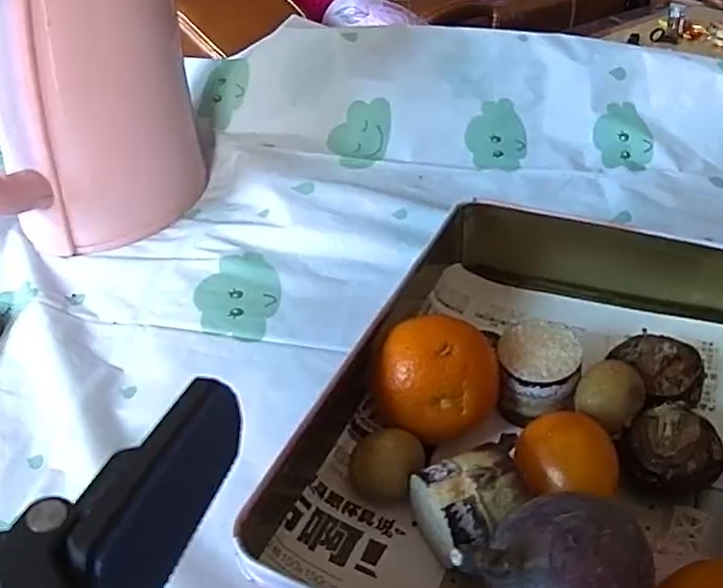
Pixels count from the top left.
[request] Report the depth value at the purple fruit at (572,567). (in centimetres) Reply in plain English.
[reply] The distance from the camera to the purple fruit at (572,567) is 13.7 centimetres.
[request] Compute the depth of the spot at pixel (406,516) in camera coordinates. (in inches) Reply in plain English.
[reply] Seen from the camera, the spot at pixel (406,516) lies at a depth of 8.0 inches.
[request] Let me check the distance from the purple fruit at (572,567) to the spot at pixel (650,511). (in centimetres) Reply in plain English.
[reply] distance from the purple fruit at (572,567) to the spot at pixel (650,511) is roughly 7.5 centimetres
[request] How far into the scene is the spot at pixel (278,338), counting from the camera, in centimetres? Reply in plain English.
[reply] The z-distance from the camera to the spot at pixel (278,338) is 28.0 centimetres.
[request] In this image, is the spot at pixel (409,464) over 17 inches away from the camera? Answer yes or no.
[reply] No
